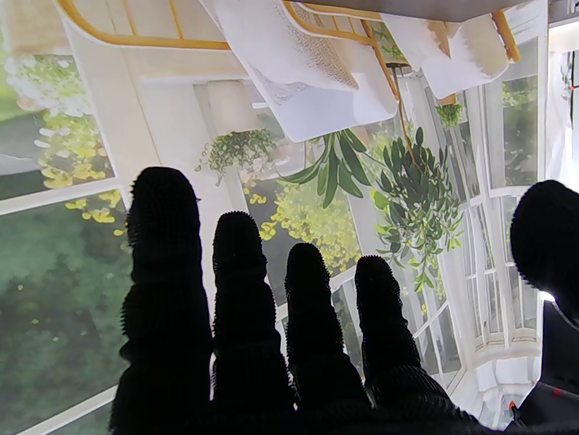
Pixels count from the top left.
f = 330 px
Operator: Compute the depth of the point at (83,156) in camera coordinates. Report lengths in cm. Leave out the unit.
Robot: 35.7
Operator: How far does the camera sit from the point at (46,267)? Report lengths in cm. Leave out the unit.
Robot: 33.7
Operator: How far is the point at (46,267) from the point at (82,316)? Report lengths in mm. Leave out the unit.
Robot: 60
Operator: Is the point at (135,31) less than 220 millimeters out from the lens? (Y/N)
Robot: N
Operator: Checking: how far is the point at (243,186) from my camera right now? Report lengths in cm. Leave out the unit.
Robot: 44.5
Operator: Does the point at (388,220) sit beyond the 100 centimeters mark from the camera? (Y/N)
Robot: N
